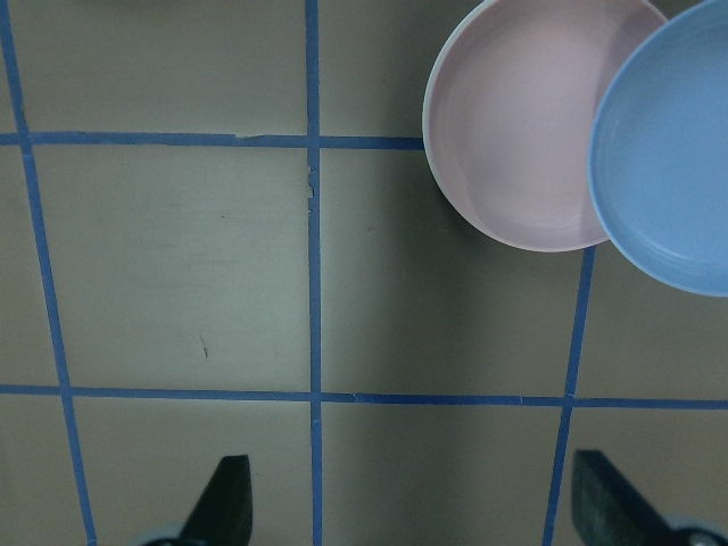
Which way should I jog the tool to line it up with the blue plate at pixel (658, 154), left or right?
Right.
Sideways adjustment for the pink plate at pixel (521, 74)?
106 mm to the right.
In gripper-forward terms, how far away is the blue plate at pixel (658, 154) from the tips?
Approximately 244 mm.
